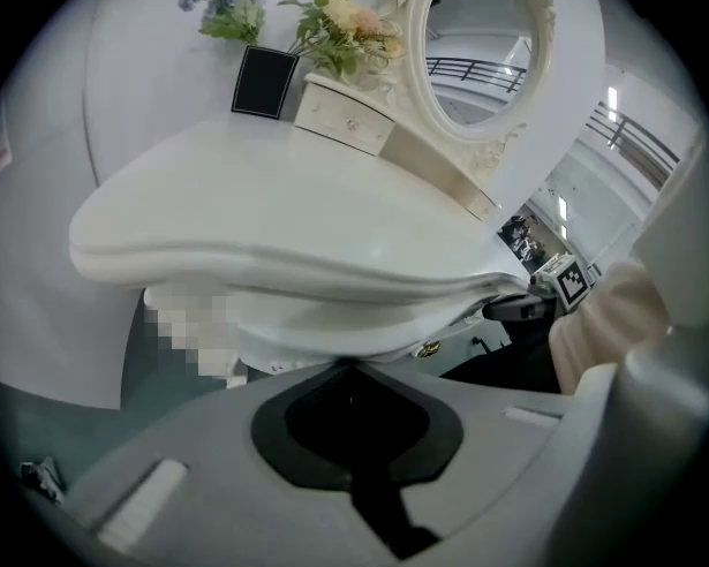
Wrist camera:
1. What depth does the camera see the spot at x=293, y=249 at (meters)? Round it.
about 0.08 m
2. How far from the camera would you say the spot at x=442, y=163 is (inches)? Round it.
about 16 in
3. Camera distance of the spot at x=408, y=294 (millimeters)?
about 106 mm
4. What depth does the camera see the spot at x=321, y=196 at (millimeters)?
about 117 mm
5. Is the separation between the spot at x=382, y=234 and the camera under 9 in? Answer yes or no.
yes
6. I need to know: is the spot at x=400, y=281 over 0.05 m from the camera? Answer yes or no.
yes
